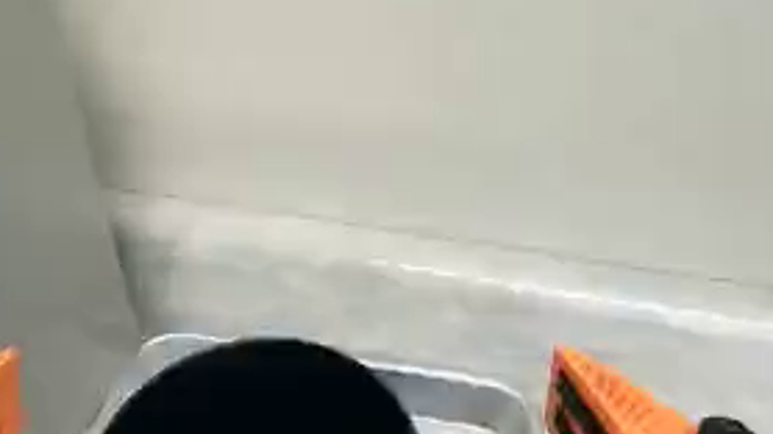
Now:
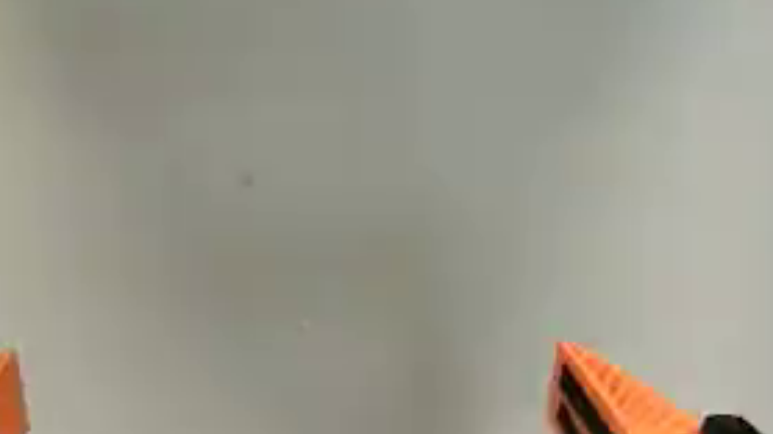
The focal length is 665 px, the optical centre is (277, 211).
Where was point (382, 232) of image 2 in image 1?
out of view
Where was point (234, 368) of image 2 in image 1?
out of view
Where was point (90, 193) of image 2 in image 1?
out of view
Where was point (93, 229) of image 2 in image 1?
out of view
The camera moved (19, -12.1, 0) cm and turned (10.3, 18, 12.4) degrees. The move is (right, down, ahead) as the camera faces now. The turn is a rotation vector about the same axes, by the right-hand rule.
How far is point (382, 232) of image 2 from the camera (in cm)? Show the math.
Match in image 1: out of view, so can't triangulate
Depth by eye ≈ 29.2 cm
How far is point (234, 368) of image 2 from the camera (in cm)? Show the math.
Match in image 1: out of view, so can't triangulate
Depth by eye ≈ 32.2 cm
